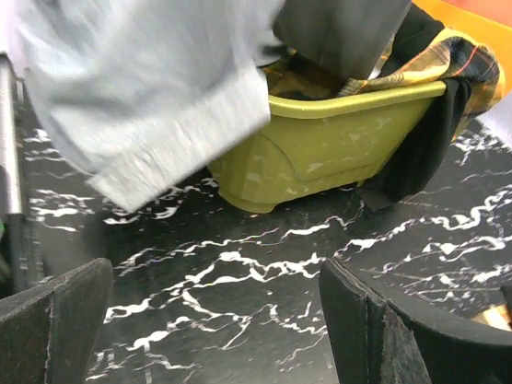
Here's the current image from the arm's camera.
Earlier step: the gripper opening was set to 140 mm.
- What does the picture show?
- A gripper's view of a yellow-green basket of clothes on a black marble-patterned surface, with a pale grey cloth in front of it.
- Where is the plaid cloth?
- In the basket, hanging over its rim
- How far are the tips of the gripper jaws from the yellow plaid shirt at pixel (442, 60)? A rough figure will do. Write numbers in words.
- Thirty centimetres
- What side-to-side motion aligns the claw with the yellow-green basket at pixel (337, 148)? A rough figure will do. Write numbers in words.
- Eleven centimetres right
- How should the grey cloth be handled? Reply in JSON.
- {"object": "grey cloth", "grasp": "pinch a fold between the fingers", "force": "gentle", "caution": "avoid snagging it on the basket"}
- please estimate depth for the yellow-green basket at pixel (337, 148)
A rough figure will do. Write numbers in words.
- Thirty-five centimetres
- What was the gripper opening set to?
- The gripper opening was set to 140 mm.
